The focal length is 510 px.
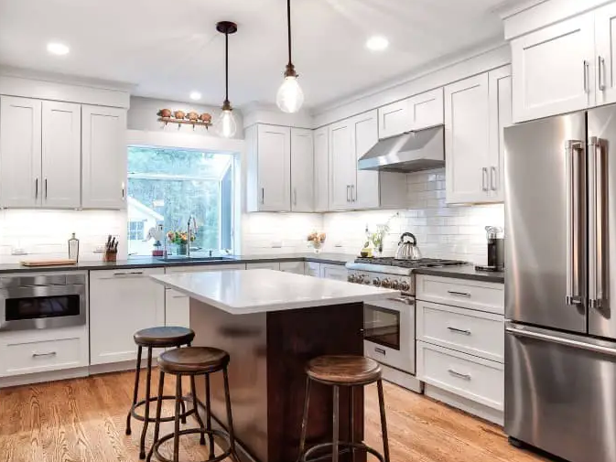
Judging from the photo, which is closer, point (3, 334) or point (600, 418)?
point (600, 418)

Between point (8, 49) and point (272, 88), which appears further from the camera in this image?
point (272, 88)

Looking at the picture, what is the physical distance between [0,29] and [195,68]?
1.44 m

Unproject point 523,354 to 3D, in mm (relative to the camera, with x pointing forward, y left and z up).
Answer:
(2943, -1214, -700)

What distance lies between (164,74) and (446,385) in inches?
135

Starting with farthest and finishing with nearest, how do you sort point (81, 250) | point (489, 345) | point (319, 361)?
point (81, 250)
point (489, 345)
point (319, 361)

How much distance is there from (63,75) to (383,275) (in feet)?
10.6

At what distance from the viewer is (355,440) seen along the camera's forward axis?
2.67m

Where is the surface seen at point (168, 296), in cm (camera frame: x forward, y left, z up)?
(460, 126, -60)

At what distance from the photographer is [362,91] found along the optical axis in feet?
16.5

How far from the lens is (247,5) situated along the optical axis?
310 centimetres

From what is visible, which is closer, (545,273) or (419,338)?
(545,273)

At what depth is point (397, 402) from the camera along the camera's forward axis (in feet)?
12.3

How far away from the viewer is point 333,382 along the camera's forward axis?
214 centimetres

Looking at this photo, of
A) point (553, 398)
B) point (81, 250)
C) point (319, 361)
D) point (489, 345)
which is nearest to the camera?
point (319, 361)

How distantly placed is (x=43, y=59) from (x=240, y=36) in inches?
66.1

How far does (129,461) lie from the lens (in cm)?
272

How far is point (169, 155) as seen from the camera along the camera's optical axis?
5506mm

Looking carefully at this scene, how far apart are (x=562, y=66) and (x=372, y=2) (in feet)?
3.71

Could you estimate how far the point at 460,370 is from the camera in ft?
11.6

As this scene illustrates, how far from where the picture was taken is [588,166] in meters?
2.60

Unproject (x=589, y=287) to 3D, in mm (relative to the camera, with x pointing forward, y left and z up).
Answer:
(2593, -1397, -282)

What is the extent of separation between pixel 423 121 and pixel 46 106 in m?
3.25
